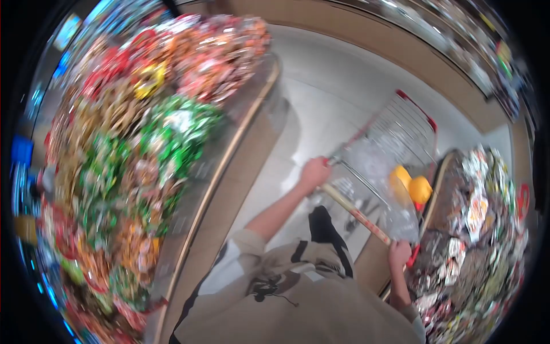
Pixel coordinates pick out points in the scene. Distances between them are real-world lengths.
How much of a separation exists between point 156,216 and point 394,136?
4.571ft

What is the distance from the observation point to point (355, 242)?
1424 mm

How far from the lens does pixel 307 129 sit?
1.629 meters

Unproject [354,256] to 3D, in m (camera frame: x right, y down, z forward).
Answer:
(0.774, 0.868, 1.516)

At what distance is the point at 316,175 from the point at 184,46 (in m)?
0.766

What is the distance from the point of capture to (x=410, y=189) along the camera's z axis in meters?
0.608

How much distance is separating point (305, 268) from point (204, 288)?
21.4 cm

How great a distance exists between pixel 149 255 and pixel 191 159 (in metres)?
0.471

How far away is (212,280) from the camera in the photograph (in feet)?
0.847

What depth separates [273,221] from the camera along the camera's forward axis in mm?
425

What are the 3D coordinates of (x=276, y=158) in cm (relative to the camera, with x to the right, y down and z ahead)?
(-1.4, -10.5, 148.3)

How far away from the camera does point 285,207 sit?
44.4 centimetres

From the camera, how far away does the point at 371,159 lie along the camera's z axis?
2.313 feet

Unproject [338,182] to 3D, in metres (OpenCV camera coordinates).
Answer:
(0.544, 0.111, 1.512)

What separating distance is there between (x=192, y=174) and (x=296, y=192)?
44.6 cm

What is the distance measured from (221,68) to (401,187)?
0.837 metres

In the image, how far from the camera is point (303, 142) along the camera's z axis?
1574 mm

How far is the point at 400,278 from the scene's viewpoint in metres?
0.391
